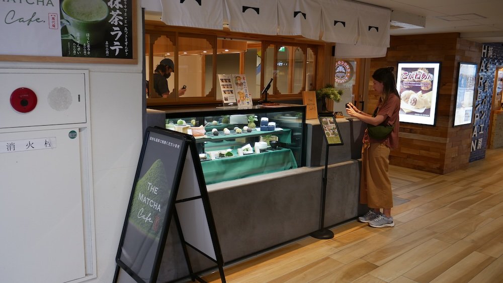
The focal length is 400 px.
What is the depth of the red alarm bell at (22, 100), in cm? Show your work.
Edges: (9, 100), (37, 100)
Physical size ≈ 17.8 cm
Size in the image = 37 - 9 = 28 px
Distance = focal length * physical size / size in the image = 400 * 17.8 / 28 = 254.3 cm
